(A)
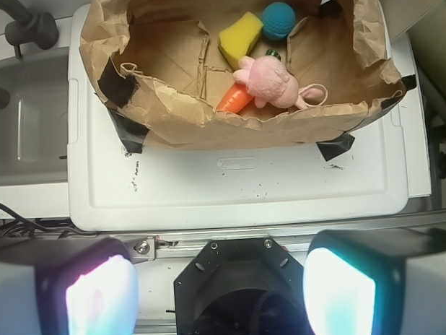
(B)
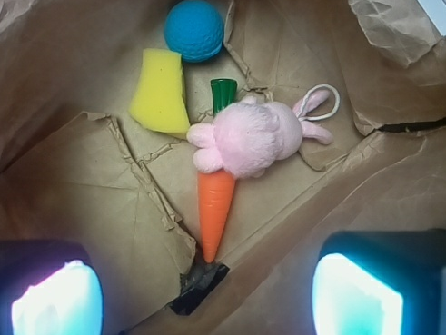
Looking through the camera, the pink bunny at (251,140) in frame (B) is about 173 mm away.
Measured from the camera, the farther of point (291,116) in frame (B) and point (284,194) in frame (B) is point (284,194) in frame (B).
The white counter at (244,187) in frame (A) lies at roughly 279 mm from the camera.
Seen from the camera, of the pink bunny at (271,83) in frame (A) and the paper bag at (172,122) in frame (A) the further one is the pink bunny.
